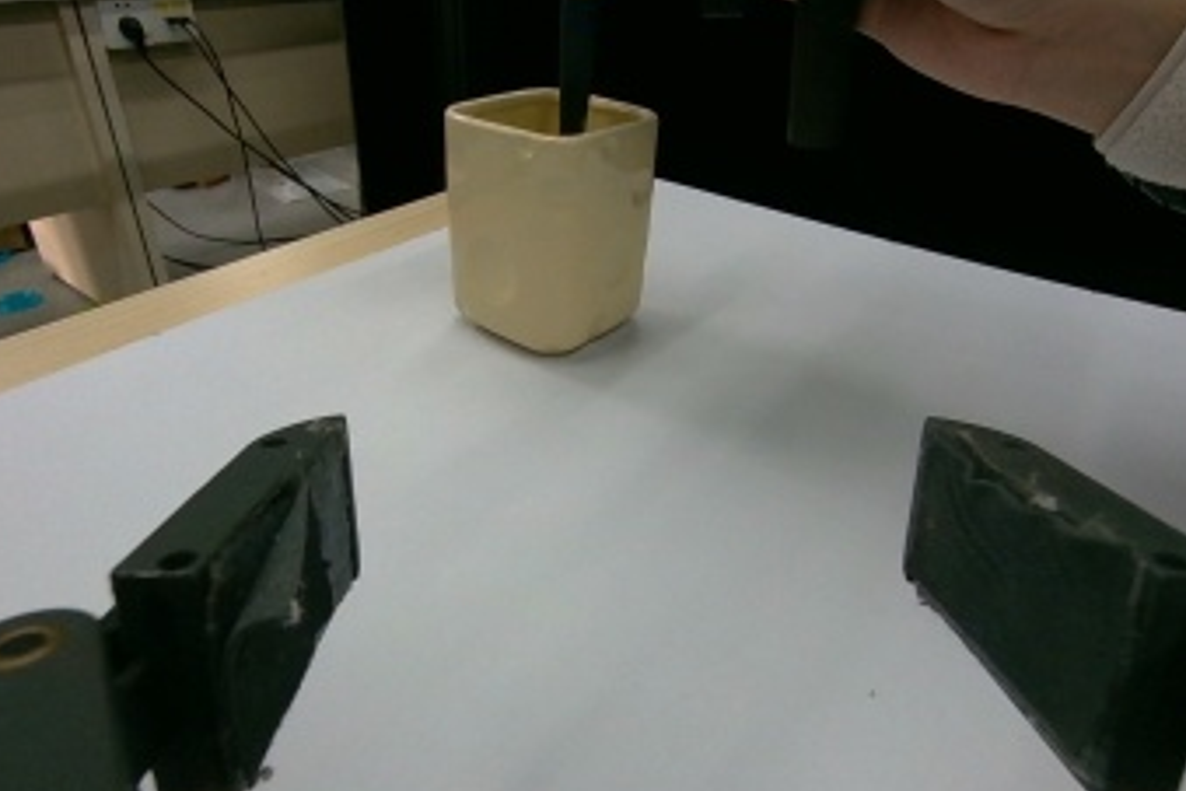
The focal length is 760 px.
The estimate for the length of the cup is 13.7cm.
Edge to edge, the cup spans 9.8cm.
